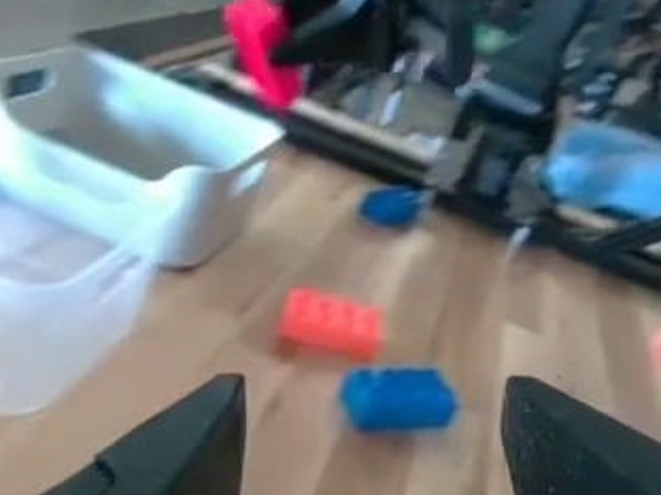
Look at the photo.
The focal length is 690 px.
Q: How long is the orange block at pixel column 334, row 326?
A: 6.7 cm
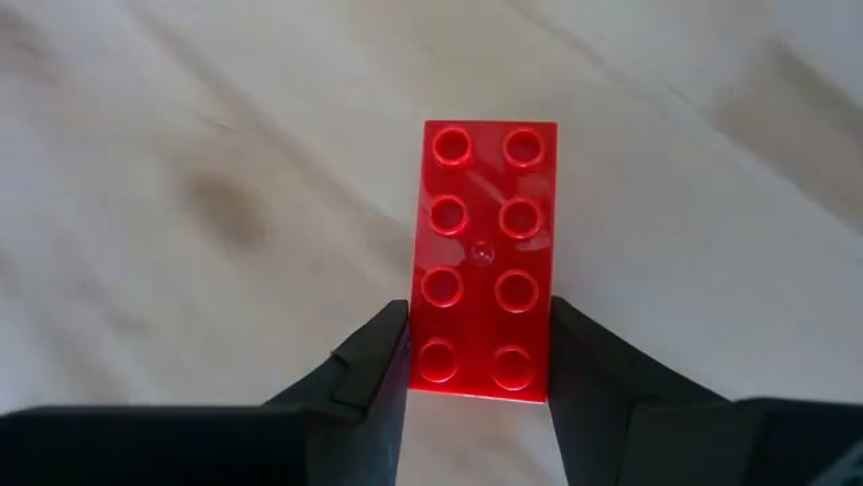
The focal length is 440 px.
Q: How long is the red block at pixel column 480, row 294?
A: 5.9 cm
